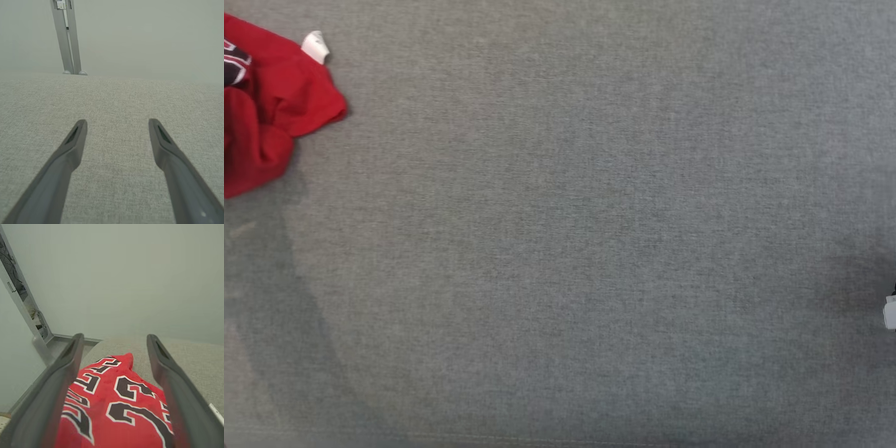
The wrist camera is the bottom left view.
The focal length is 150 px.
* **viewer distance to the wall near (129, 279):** 53.9 centimetres
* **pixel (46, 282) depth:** 66.8 centimetres
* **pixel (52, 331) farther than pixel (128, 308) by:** 26.5 centimetres
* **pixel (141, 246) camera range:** 45.9 centimetres
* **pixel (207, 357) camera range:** 27.1 centimetres
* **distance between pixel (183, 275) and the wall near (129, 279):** 17.7 centimetres
